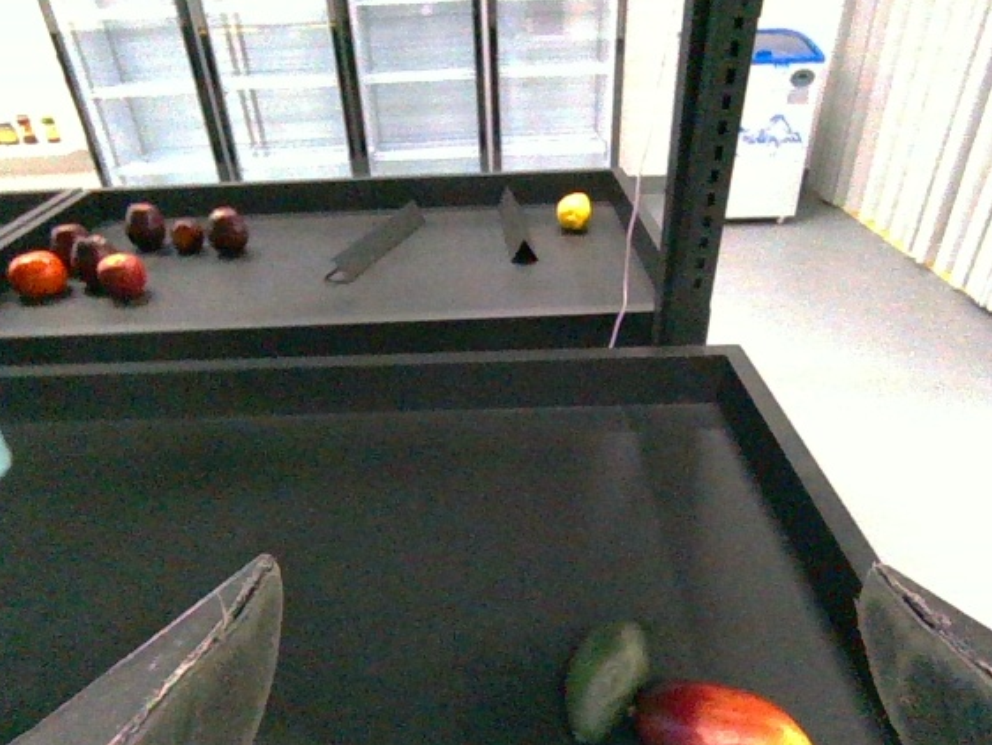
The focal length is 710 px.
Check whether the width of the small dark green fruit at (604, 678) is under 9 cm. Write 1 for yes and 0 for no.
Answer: 1
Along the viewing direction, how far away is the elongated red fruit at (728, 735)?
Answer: 46.0 cm
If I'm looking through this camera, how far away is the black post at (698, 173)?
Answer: 77.7 cm
